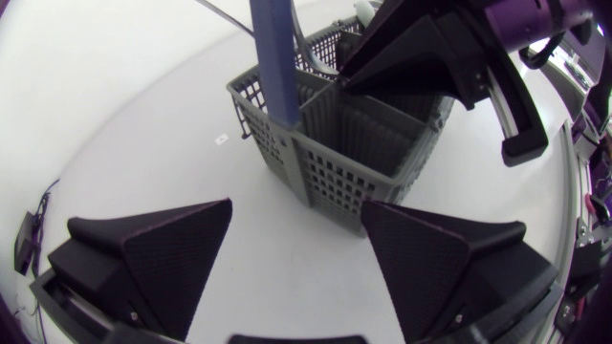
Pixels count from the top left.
Q1. For this image, determine the depth of the spot at (467, 71). Answer in cm.
A1. about 6.8 cm

Q2. depth of the spot at (313, 35)
Answer in cm.
A2. about 21.3 cm

Q3. What is the distance between the camera and the spot at (222, 182)? Answer in cm.
A3. about 25.3 cm

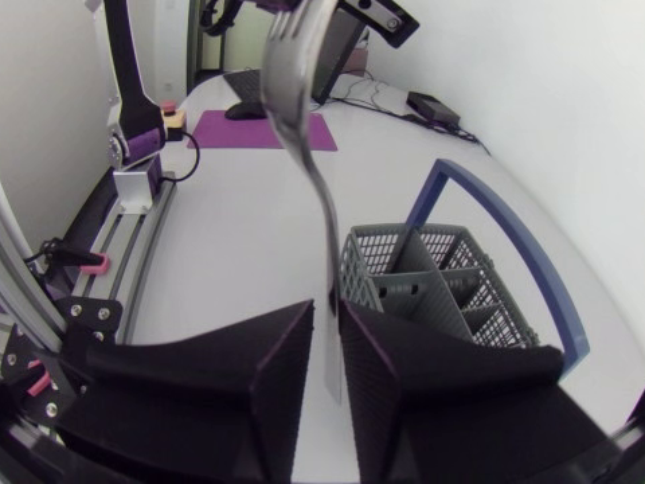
Q4. For this image, determine the depth of the spot at (440, 36). Answer in cm.
A4. about 106.1 cm

Q5. depth of the spot at (337, 155)
Answer in cm.
A5. about 67.7 cm

Q6. What is the distance between the camera and the spot at (387, 86)? Answer in cm.
A6. about 132.2 cm

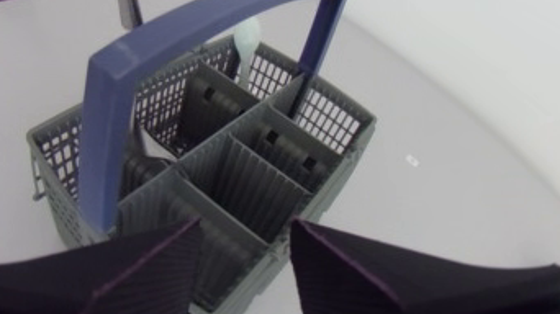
Q7. For this image, determine the depth of the spot at (82, 193). Answer in cm.
A7. about 14.8 cm

Q8. depth of the spot at (406, 90)
Answer in cm.
A8. about 61.9 cm

Q9. What is the distance between the camera and the spot at (48, 138)? Answer in cm.
A9. about 19.1 cm

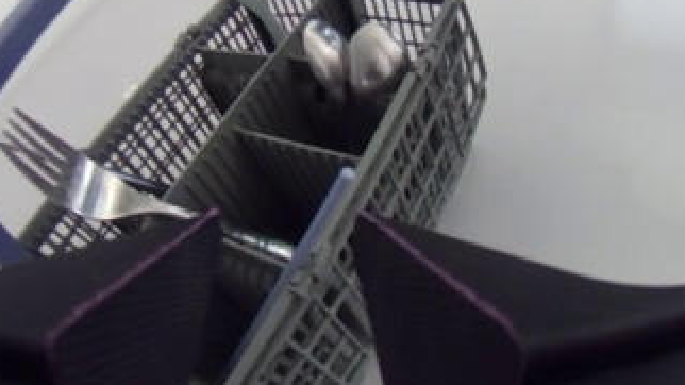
Q10. For this image, determine the depth of the spot at (500, 171). Answer in cm.
A10. about 29.2 cm

Q11. depth of the spot at (122, 156)
Answer in cm.
A11. about 24.2 cm

Q12. What is the distance between the camera and the spot at (241, 379)? Answer in cm.
A12. about 14.2 cm

